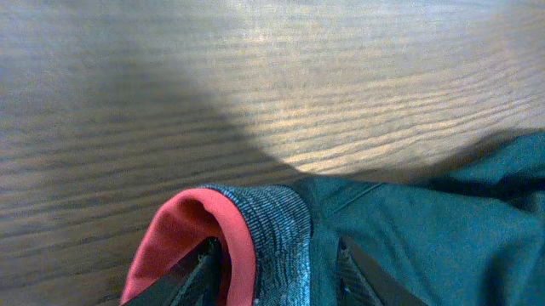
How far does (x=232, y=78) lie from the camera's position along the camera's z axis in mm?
153

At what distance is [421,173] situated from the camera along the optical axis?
0.634 ft

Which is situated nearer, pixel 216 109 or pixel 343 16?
pixel 216 109

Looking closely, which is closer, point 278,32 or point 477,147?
point 278,32

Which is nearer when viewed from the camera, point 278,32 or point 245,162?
point 245,162

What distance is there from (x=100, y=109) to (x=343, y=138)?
0.132 metres

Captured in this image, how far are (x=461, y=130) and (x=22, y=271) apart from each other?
280 millimetres

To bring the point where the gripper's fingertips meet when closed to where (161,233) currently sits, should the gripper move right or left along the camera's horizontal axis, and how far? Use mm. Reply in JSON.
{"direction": "left", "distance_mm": 40}

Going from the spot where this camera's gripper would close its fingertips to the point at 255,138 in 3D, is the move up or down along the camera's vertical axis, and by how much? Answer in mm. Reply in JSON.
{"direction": "up", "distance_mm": 42}

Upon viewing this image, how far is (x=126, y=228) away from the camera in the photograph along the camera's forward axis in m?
0.118

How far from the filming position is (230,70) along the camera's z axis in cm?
15.4

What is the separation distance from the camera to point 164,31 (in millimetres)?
144

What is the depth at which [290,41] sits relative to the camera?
0.175 meters

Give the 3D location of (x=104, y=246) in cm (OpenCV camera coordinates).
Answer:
(-7.0, 3.9, 11.3)

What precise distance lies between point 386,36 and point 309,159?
0.125 meters

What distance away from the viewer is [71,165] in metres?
0.115

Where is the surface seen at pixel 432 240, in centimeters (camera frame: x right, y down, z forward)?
(9.8, 5.4, 17.0)

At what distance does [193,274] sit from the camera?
0.072 meters

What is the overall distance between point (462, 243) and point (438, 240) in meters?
0.018

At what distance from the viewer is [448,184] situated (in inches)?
7.81

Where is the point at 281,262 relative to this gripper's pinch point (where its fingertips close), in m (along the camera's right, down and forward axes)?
(0.003, 0.005, 0.002)

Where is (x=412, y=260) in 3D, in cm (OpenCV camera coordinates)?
(8.3, 6.4, 16.4)

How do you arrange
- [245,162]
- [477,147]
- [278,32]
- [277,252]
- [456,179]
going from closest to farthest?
[277,252]
[245,162]
[278,32]
[456,179]
[477,147]

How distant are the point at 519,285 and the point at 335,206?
5.29 inches

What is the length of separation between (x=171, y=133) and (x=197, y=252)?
7.1 cm

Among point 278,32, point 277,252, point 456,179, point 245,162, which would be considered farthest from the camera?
point 456,179

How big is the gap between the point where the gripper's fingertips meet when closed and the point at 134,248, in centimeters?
6.3
